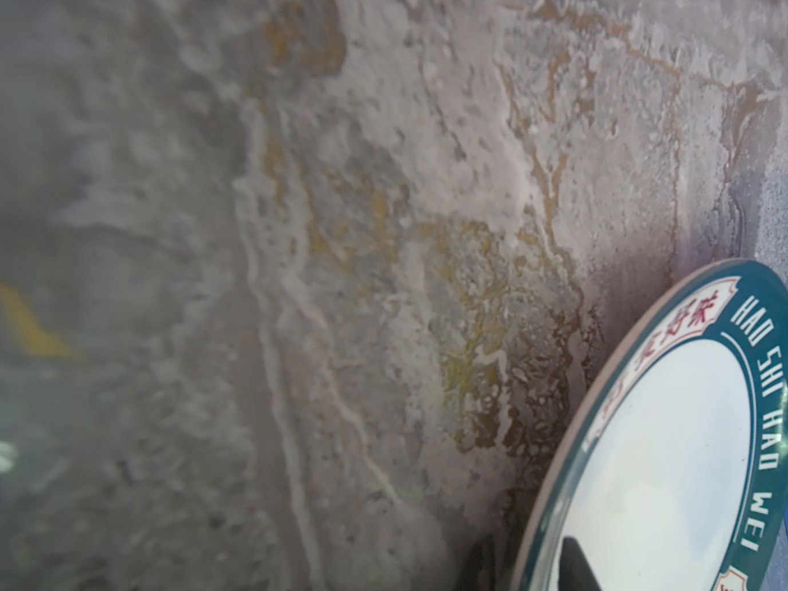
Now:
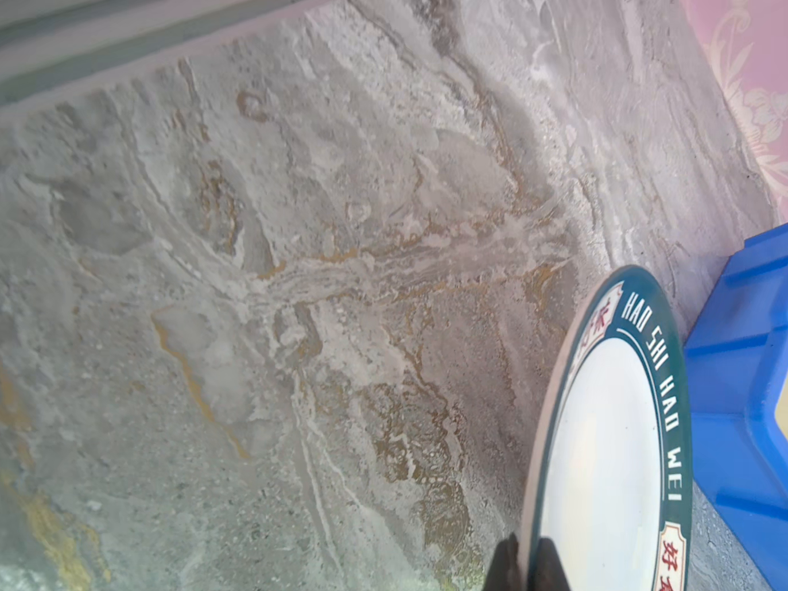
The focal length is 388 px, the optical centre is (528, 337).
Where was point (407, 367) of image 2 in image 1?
[535, 198]
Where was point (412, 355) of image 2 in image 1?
[550, 173]
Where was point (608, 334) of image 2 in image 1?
moved
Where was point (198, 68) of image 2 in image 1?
out of view
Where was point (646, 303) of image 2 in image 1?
moved
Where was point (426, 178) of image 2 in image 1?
out of view
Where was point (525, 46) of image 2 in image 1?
out of view
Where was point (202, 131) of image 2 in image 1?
out of view
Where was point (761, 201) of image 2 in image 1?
out of view
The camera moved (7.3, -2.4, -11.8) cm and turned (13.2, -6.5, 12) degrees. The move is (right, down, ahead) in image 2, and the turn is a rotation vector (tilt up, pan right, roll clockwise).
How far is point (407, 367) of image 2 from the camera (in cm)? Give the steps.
Same point in image 1: (535, 198)
Lens distortion: small, but non-square pixels can throw off triangulation
Depth by eye: about 20.9 cm
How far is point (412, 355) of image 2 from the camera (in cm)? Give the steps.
Same point in image 1: (550, 173)
Lens distortion: small, but non-square pixels can throw off triangulation
Depth by eye: about 21.1 cm
